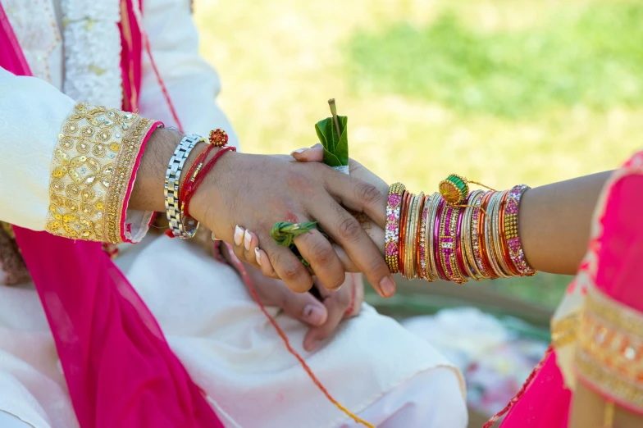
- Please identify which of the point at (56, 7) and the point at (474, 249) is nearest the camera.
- Going with the point at (474, 249).
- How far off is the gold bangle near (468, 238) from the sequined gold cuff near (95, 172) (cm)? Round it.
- Looks like 29 centimeters.
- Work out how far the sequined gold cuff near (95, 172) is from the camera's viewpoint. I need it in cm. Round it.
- The depth is 90 centimeters.
